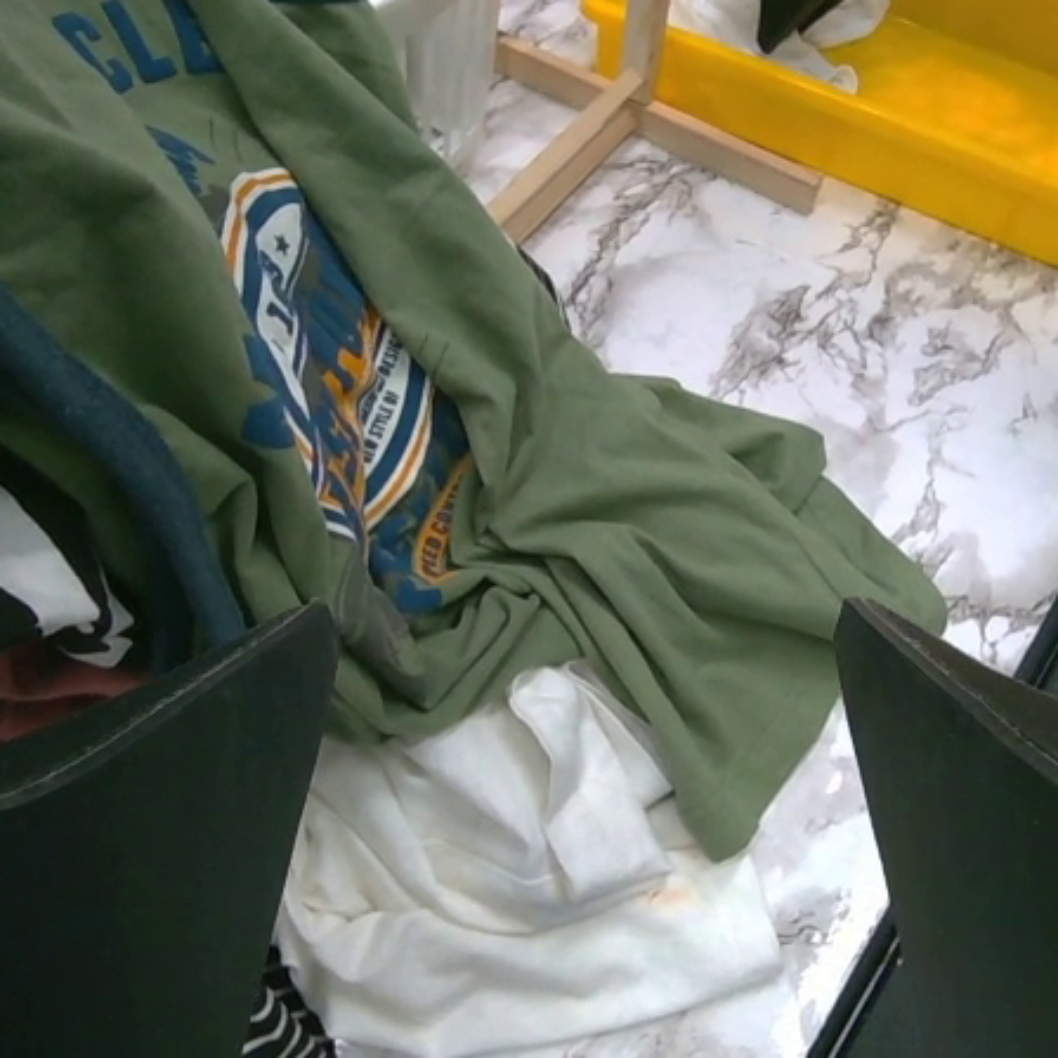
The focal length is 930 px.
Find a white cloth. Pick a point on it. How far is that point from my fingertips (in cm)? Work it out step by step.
Where the fingertips would meet: at (575, 619), depth ≈ 14.9 cm
White cloth: at (501, 891), depth ≈ 32.3 cm
Ahead = object depth - fingertip depth = 32.3 - 14.9 = 17.4 cm
Right of the fingertips ≈ -3.3 cm
Down from the fingertips ≈ 11.7 cm
Total distance = √(ahead² + right² + down²) = √(17.4² + (-3.3)² + 11.7²) = 21.2 cm
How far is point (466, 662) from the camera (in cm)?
33.4
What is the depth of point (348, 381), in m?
0.35
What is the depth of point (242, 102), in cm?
34.1
